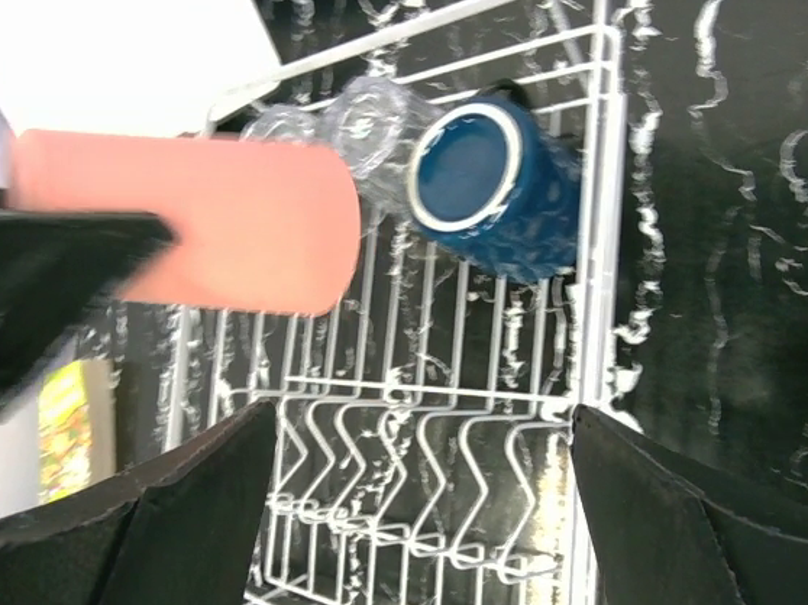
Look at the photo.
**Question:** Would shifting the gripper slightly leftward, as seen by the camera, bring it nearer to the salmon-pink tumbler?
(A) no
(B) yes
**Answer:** B

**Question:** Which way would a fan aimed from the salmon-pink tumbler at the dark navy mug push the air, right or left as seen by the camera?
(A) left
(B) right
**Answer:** B

